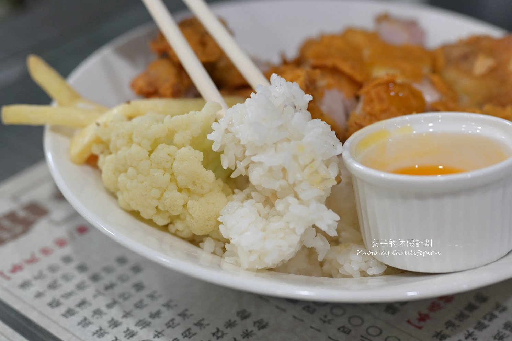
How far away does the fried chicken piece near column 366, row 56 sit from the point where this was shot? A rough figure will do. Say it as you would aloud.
thirty-six centimetres
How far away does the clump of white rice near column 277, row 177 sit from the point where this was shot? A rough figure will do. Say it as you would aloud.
twenty-four centimetres
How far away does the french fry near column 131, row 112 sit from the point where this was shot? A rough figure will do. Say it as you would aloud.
thirty centimetres
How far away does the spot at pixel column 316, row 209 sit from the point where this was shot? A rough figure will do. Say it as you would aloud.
twenty-four centimetres
